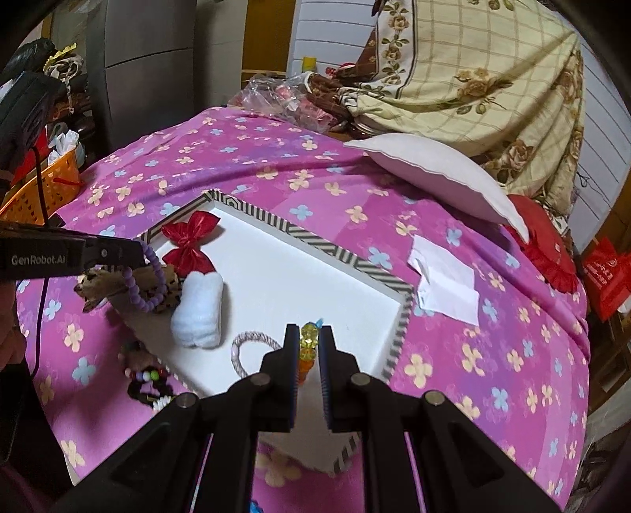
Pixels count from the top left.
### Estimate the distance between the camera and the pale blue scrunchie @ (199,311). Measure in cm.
21.0 centimetres

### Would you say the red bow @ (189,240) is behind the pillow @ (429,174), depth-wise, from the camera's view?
no

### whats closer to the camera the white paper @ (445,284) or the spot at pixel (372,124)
the white paper @ (445,284)

